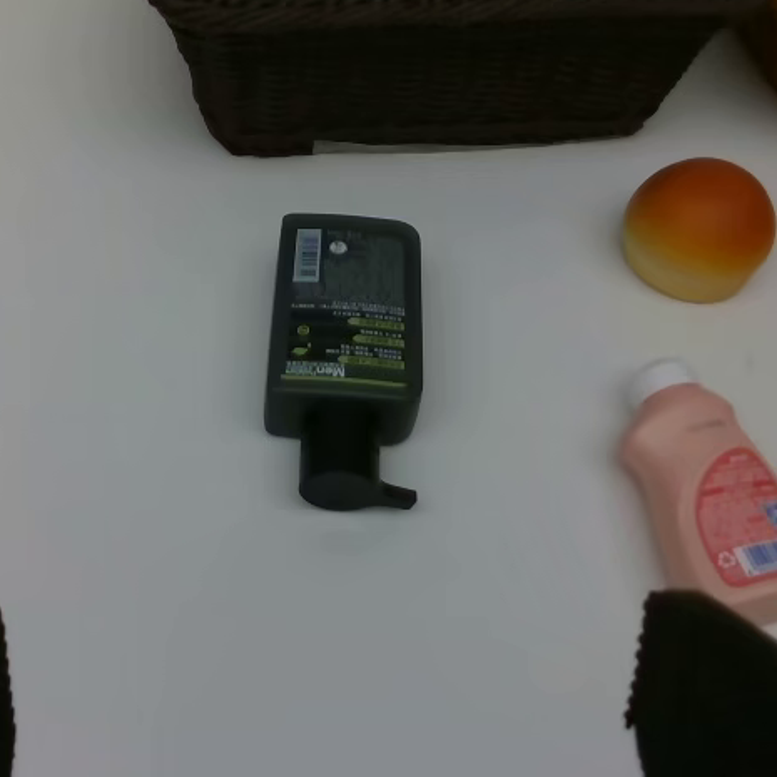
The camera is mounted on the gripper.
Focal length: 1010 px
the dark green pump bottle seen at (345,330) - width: 63 millimetres
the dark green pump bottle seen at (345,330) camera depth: 419 millimetres
